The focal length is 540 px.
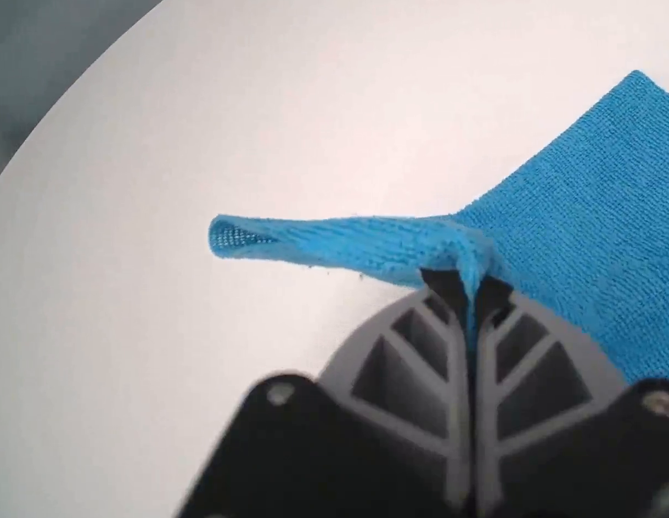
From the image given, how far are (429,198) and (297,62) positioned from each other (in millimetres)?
219

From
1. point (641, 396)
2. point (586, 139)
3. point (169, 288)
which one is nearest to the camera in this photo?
point (641, 396)

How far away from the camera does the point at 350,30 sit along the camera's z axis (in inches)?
16.52

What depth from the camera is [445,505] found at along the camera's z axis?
66 mm

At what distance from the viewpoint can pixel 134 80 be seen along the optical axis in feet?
2.050

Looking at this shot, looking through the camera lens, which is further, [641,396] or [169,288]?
[169,288]

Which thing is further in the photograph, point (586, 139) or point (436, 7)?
point (436, 7)

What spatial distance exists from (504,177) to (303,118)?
18.1cm

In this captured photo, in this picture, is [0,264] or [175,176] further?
[0,264]

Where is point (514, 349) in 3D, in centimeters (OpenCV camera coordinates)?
(3.1, 1.7, 9.5)

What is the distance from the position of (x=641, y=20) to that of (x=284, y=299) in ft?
0.842

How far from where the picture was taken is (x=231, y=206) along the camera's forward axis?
0.383 m

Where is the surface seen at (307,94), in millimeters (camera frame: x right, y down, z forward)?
(-25, -122, 405)

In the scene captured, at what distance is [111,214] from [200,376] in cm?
21.9

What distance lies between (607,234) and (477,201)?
0.070 m

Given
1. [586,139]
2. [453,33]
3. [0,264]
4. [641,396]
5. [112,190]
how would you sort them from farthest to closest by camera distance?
[0,264]
[112,190]
[453,33]
[586,139]
[641,396]

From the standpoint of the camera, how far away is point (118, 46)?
74.0 centimetres

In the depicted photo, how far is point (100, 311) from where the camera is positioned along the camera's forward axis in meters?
0.407

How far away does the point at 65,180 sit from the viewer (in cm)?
57.4

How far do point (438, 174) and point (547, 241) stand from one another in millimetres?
80

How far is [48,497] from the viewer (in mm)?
343

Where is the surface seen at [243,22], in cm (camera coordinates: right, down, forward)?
(-10.3, -24.2, 54.9)

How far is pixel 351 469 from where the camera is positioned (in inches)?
2.87
